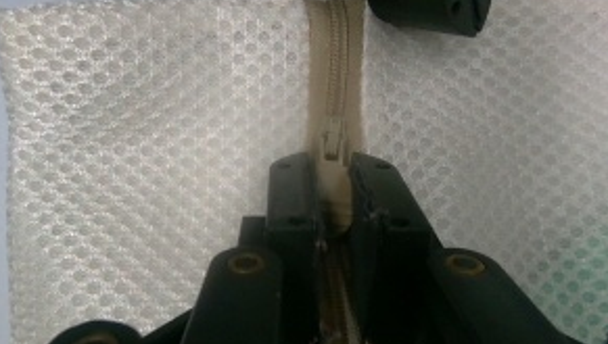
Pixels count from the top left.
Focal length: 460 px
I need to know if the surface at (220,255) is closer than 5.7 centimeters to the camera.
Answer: no
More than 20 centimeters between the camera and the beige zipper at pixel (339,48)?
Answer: no
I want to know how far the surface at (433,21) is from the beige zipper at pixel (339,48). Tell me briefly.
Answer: About 2.4 centimeters, straight-line.
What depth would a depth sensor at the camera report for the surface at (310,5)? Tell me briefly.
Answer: The camera is 11.5 centimeters from the surface at (310,5).
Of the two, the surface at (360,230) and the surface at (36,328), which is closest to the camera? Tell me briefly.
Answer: The surface at (360,230) sits closer.
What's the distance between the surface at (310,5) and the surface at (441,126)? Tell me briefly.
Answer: About 4.5 centimeters apart.
